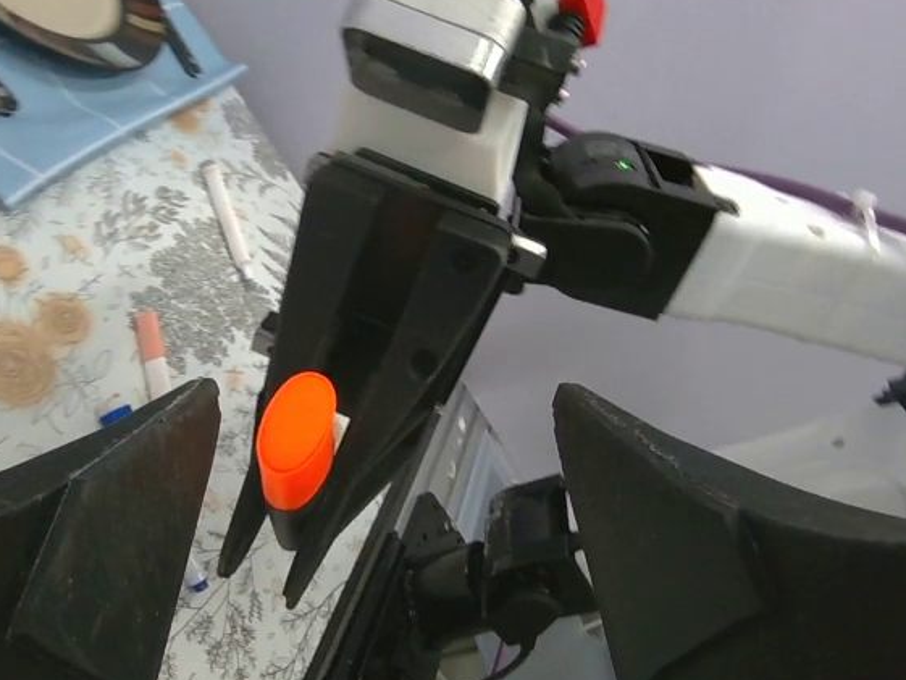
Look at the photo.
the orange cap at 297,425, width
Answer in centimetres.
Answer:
1.7 cm
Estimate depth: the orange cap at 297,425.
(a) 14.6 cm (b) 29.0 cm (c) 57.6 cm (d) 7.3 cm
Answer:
a
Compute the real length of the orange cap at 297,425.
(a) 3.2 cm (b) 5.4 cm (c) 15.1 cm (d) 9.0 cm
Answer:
a
